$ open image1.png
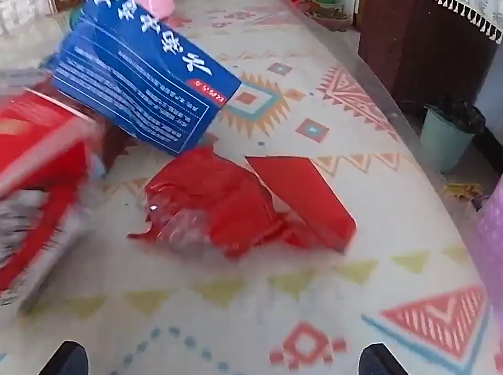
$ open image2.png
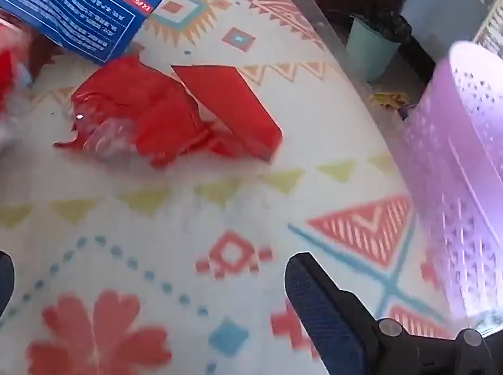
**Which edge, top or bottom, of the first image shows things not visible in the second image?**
Top.

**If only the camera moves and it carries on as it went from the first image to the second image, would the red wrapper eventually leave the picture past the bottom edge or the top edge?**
The top edge.

